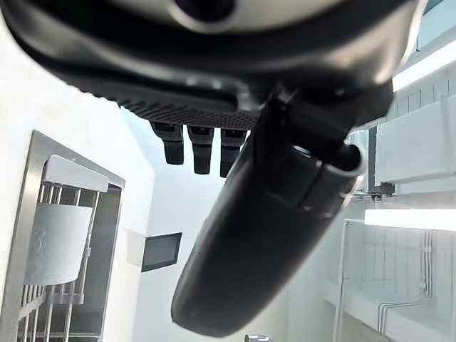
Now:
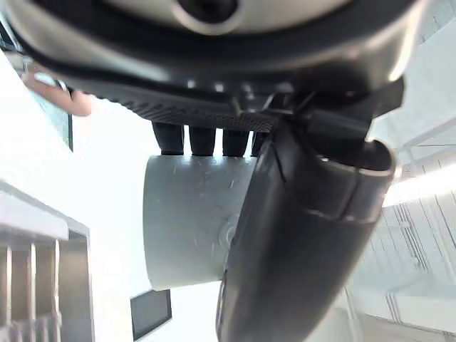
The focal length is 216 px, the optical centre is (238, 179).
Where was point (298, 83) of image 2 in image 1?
on the gripper
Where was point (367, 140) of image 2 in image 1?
on the gripper
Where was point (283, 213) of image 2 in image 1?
on the gripper
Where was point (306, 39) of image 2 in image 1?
on the gripper
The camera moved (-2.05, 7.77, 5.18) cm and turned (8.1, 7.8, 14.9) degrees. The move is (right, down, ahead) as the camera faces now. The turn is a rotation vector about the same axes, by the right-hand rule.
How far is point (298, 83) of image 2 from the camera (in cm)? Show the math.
Match in image 1: it moves with the camera, so can't triangulate
Depth by eye ≈ 5.0 cm
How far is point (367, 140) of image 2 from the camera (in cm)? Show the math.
Match in image 1: it moves with the camera, so can't triangulate
Depth by eye ≈ 5.9 cm
